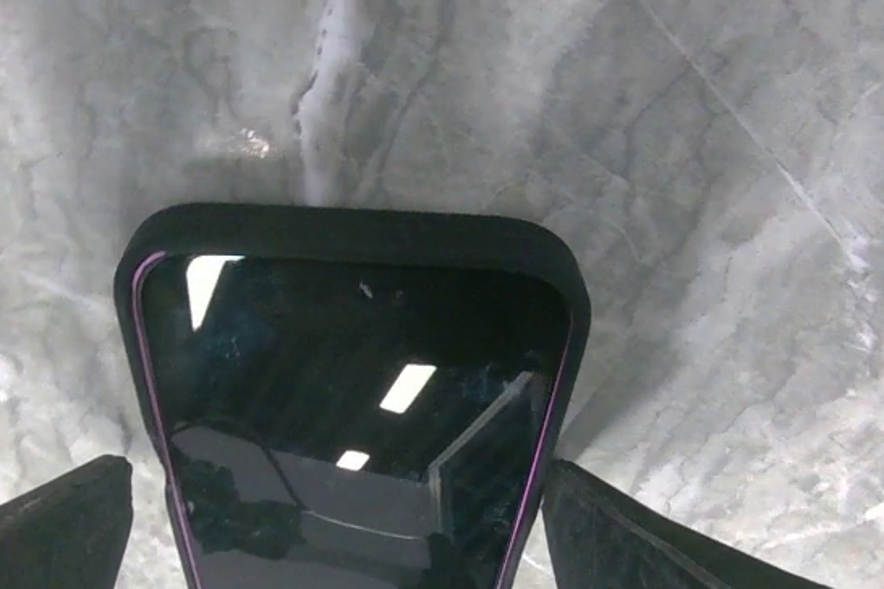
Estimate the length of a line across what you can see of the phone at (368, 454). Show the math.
Actual size ≈ 7.5 cm
Edges: (154, 445), (546, 463)
Apparent size = sqrt((546 - 154)^2 + (463 - 445)^2) = 392 px
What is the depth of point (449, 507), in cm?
14.2
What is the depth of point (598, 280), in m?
0.118
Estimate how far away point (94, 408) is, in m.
0.147
